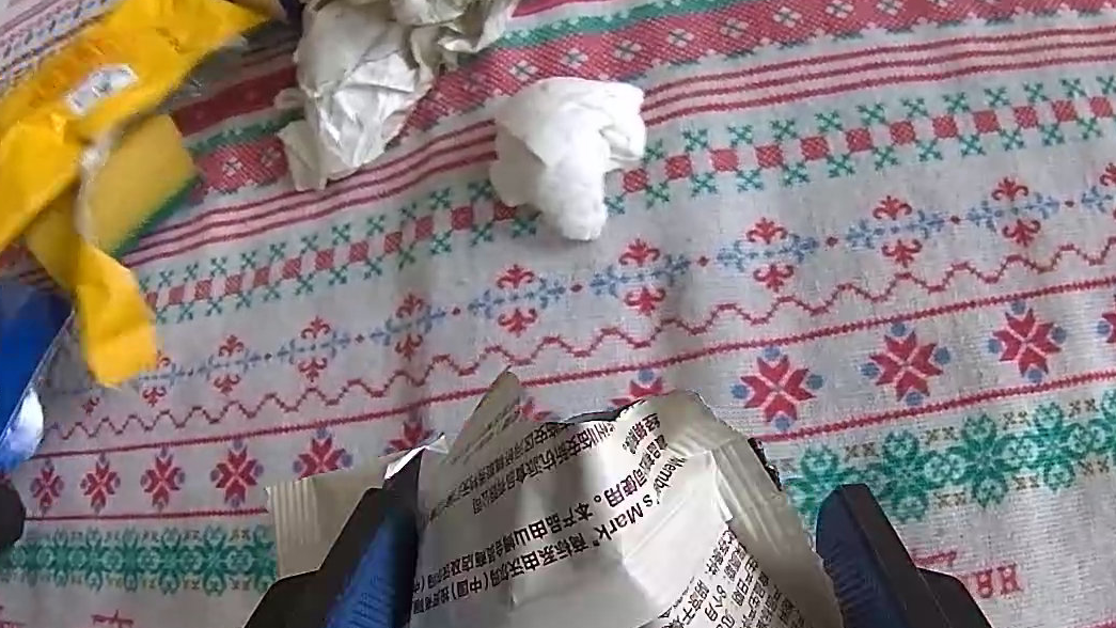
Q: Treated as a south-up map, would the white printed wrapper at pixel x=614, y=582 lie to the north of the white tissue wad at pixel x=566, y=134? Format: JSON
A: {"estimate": "yes"}
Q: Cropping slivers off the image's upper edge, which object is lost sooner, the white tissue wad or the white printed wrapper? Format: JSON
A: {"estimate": "the white tissue wad"}
